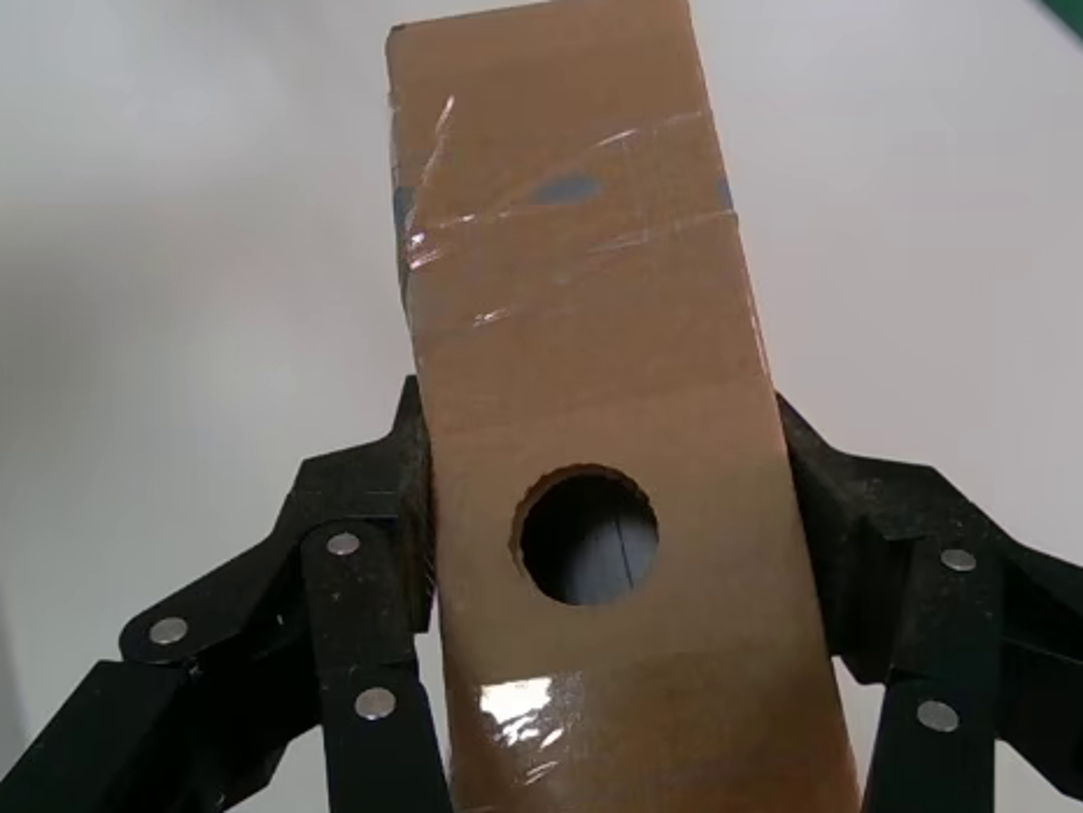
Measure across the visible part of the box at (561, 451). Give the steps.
Real size ≈ 4.8 cm
Edge pixels: (434, 465), (779, 428)
Size in the image = √((779 − 434)² + (465 − 428)²) = 347 px
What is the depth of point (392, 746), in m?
0.088
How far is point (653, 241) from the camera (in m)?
0.153
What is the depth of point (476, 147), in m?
0.160
